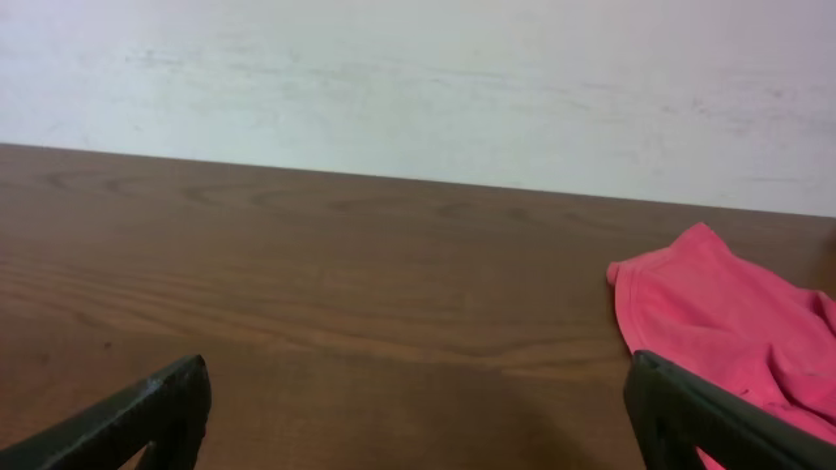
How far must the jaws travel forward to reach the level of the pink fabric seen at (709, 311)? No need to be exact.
23 cm

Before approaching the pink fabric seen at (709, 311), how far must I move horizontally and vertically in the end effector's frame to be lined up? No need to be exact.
Right 25 cm and down 14 cm

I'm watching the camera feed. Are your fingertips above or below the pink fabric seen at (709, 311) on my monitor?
Below

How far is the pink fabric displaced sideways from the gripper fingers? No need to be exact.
Right 25 cm

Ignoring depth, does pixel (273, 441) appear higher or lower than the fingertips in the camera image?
Lower

